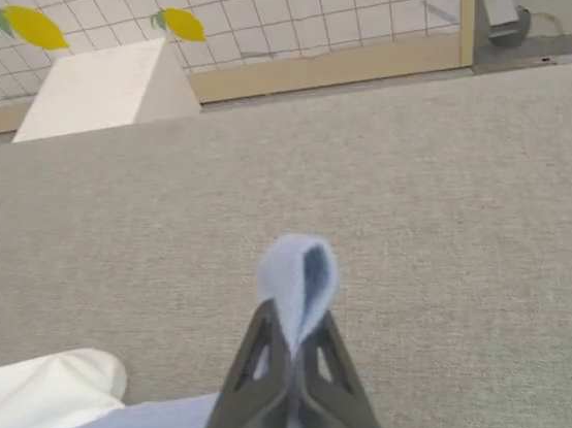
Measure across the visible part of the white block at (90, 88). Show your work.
Physical span ≈ 25.0 cm
Edges: (35, 97), (186, 75)
Apparent span = sqrt((186 - 35)^2 + (97 - 75)^2) = 153 px
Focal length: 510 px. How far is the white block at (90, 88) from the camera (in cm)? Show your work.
Distance from the camera = focal length * physical span / apparent span = 510 * 25.0 / 153 = 83.3 cm
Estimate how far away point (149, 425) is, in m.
0.190
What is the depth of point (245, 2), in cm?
74.2
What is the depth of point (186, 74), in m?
0.868
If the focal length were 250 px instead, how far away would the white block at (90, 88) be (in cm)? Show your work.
Distance from the camera = focal length * physical span / apparent span = 250 * 25.0 / 153 = 40.8 cm
